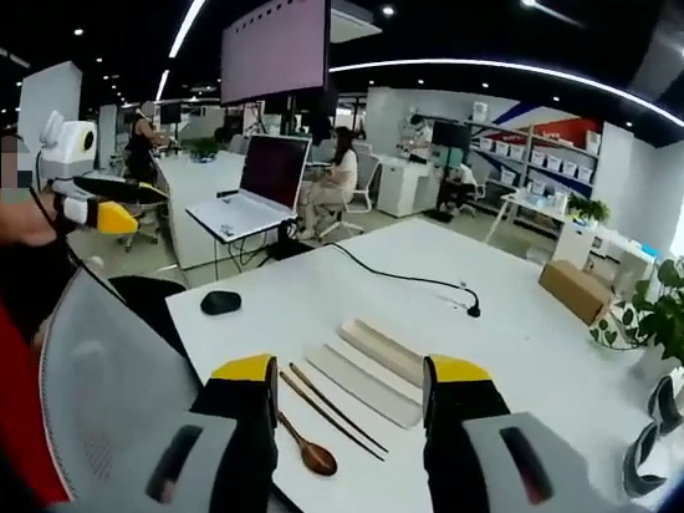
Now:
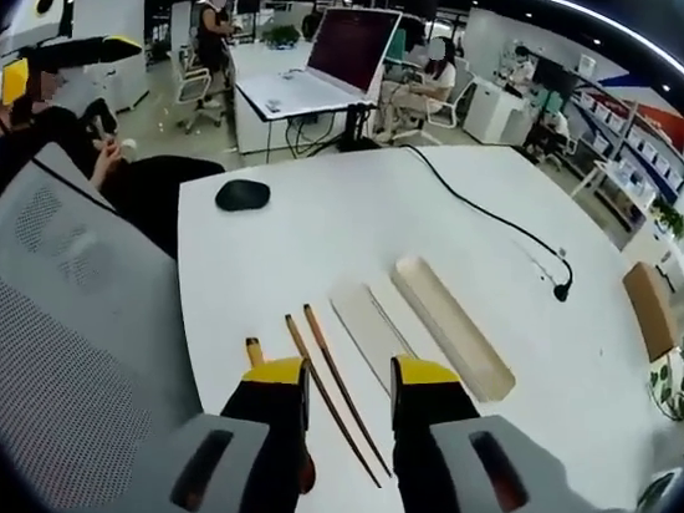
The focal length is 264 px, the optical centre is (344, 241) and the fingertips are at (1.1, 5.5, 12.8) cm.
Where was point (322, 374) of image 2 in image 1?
[318, 403]
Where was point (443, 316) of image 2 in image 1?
[388, 353]
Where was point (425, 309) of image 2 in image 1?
[373, 351]
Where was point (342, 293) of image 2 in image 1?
[311, 352]
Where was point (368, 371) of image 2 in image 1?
[350, 396]
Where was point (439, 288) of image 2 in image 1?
[377, 335]
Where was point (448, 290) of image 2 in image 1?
[384, 335]
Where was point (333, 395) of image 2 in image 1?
[330, 413]
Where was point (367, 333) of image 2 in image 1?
[338, 372]
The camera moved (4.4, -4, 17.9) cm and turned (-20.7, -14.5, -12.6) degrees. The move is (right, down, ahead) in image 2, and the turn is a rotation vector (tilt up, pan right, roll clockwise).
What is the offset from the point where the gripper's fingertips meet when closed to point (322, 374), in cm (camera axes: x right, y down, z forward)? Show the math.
In image 1: (318, 403)
Lens distortion: too large to triangulate
Estimated depth ~ 27.1 cm
Right of the camera ~ -2.5 cm
Down from the camera ~ 15.1 cm
From the fingertips = (right, down, depth) - fingertips = (-2.5, 15.1, 27.1) - (1.1, 5.5, 12.8) = (-3.6, 9.6, 14.3) cm
Between the fingers? no
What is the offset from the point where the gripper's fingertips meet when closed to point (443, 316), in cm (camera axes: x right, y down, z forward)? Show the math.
In image 1: (388, 353)
Lens distortion: too large to triangulate
Estimated depth ~ 33.4 cm
Right of the camera ~ 13.5 cm
Down from the camera ~ 10.3 cm
From the fingertips = (right, down, depth) - fingertips = (13.5, 10.3, 33.4) - (1.1, 5.5, 12.8) = (12.4, 4.8, 20.6) cm
Between the fingers? no
